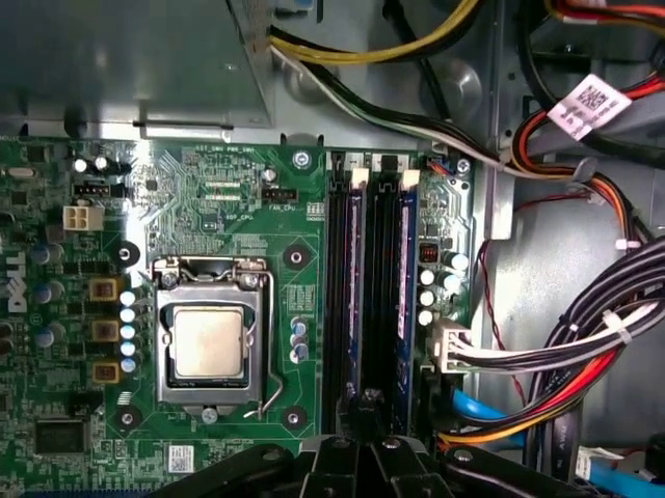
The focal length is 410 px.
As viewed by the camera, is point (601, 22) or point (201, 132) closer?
point (601, 22)

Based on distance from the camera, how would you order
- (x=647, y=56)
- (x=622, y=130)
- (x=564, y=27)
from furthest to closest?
1. (x=647, y=56)
2. (x=564, y=27)
3. (x=622, y=130)

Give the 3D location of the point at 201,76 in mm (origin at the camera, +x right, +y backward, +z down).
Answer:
(-39, -122, -53)

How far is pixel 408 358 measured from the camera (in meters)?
0.17

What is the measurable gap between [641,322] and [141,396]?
201 mm

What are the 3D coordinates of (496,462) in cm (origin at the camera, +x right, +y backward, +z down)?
(3.8, -9.5, 4.8)

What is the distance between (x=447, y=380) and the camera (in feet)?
0.58

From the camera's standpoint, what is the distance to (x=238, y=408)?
0.19m

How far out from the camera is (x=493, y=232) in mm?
196

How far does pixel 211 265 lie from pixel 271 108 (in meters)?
0.07

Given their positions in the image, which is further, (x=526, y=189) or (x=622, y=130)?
(x=526, y=189)

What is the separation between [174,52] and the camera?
0.10m

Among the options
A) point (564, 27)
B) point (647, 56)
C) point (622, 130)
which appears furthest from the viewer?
point (647, 56)

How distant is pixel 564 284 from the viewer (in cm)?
21.2

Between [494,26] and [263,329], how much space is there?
177 millimetres

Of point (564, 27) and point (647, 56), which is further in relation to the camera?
point (647, 56)

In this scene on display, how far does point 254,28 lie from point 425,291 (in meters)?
0.12

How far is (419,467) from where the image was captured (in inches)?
3.56

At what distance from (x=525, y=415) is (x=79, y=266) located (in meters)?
0.19

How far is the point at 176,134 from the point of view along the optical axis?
0.595 feet

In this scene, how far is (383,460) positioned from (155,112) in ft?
0.51

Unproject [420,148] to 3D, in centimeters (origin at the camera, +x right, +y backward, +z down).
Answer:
(4.1, -18.8, -4.8)

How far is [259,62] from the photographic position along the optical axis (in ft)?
0.43
